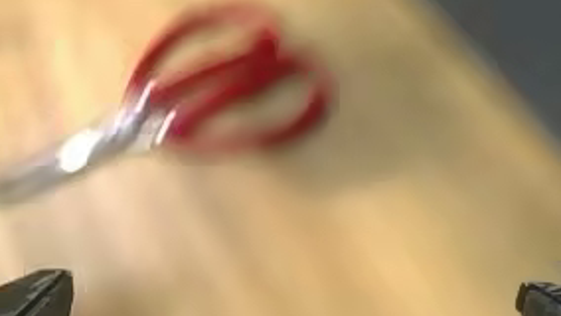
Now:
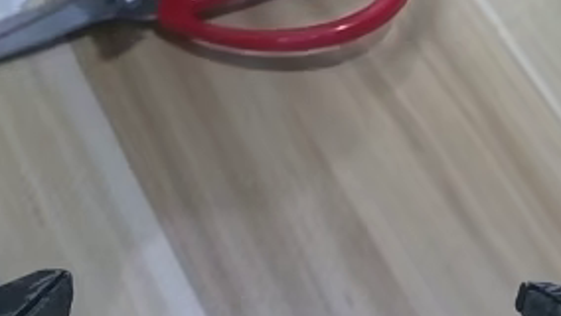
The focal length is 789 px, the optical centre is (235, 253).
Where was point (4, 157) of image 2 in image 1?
out of view
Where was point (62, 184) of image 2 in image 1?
out of view
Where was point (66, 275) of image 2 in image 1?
on the gripper
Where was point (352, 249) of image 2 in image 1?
out of view
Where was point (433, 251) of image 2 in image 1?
out of view
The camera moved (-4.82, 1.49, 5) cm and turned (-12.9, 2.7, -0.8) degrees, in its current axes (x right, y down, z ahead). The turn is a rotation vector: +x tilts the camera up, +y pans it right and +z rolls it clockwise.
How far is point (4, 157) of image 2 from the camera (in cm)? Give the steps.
Match in image 1: out of view, so can't triangulate
Depth ≈ 24.5 cm
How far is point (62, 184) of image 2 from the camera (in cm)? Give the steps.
Match in image 1: out of view, so can't triangulate
Depth ≈ 24.2 cm
